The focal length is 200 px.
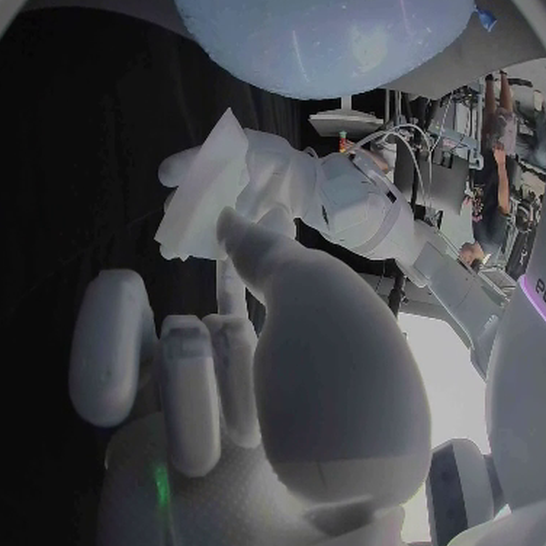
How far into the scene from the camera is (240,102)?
993 millimetres

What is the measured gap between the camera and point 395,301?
25.95 inches

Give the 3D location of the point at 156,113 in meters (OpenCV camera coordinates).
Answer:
(-0.387, -0.444, 0.514)

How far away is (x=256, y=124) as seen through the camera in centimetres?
121.5

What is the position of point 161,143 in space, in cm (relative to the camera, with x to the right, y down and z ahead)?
(-38.1, -37.4, 56.4)

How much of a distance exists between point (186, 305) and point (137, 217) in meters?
0.379

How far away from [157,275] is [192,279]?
0.200m

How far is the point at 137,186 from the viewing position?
1.665ft

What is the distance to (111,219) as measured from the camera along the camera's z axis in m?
0.439

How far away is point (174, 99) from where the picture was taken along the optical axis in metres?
0.572

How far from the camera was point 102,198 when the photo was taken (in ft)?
1.318

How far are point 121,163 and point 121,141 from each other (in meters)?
0.053

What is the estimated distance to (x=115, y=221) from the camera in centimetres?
45.3

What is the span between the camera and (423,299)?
2.430 metres

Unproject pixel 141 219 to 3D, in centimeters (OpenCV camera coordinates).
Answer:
(-42.6, -14.8, 54.3)
